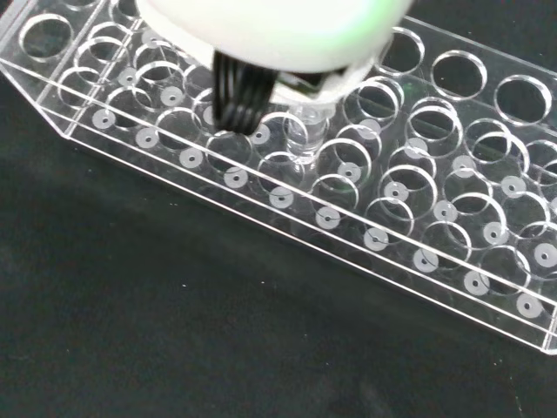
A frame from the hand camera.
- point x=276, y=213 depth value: 9.8 inches
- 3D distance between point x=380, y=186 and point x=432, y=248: 1.4 inches
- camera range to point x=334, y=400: 8.9 inches
